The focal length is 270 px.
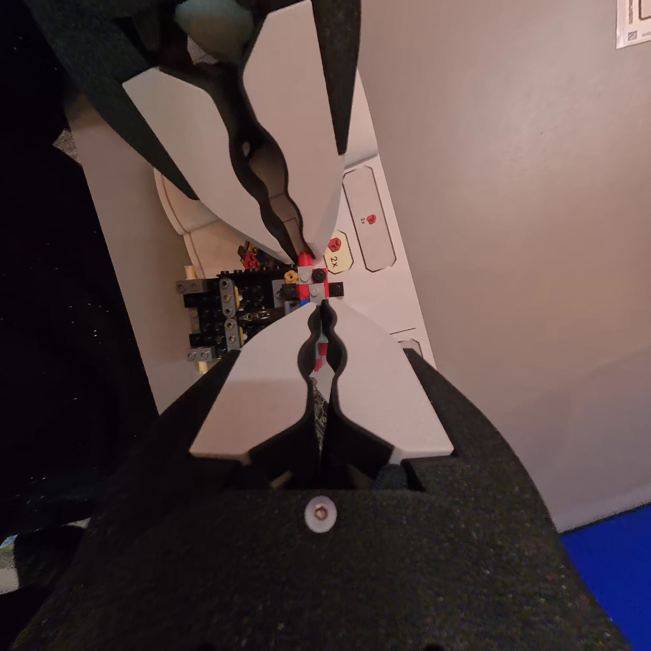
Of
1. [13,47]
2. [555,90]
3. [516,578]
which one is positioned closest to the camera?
[516,578]

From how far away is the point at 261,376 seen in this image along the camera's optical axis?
8.5 cm

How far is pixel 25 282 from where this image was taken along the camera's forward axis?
19.6 cm

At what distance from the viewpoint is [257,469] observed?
6.0 cm

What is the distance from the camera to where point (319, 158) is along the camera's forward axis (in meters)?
0.106

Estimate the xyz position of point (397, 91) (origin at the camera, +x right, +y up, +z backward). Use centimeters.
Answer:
(3.6, 11.9, -13.8)

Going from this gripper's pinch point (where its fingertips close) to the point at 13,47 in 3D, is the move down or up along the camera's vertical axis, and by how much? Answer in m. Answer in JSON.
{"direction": "up", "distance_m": 0.143}

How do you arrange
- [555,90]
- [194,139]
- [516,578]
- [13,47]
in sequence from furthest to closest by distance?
[13,47] > [555,90] > [194,139] > [516,578]

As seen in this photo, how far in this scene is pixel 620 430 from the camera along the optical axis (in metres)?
0.137

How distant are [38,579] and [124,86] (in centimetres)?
48.0

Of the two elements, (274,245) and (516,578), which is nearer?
(516,578)

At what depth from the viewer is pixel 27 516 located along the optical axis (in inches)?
10.39

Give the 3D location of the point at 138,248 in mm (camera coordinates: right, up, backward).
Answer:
(-128, 53, -187)

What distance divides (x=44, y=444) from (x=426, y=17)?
0.362 metres

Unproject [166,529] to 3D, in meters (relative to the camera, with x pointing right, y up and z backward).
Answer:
(-0.028, -0.036, -0.048)

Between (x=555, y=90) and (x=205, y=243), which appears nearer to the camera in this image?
(x=555, y=90)

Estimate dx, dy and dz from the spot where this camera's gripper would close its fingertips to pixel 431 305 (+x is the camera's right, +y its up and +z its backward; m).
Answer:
(0.059, 0.001, -0.005)

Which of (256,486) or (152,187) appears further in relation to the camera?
(152,187)

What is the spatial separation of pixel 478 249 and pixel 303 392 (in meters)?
0.120

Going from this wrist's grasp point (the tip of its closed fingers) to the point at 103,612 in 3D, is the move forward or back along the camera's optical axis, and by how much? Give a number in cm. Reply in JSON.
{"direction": "back", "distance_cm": 10.4}

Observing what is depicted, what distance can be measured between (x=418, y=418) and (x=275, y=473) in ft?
0.131

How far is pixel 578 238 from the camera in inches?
5.10

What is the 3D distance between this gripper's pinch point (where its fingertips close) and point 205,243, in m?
0.090

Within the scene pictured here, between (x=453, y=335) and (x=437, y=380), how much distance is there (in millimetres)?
75

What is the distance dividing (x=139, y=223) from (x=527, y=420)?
265 mm

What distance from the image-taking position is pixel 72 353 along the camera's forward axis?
0.704 ft

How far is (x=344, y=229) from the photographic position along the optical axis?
15.3 centimetres
